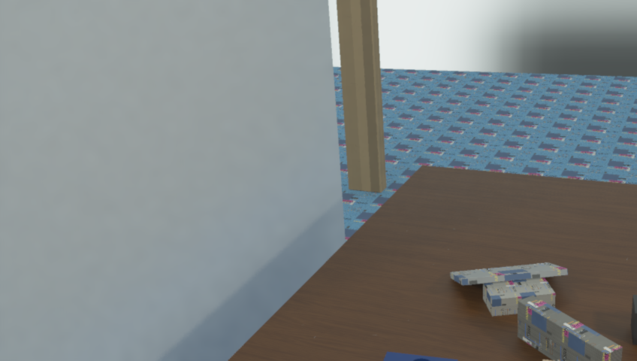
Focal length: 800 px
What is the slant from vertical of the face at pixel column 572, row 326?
90°
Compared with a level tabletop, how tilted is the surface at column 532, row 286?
0°
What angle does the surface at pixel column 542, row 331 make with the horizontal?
90°
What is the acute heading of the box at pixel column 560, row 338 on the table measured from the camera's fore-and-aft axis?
26°
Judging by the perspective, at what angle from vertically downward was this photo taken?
69°
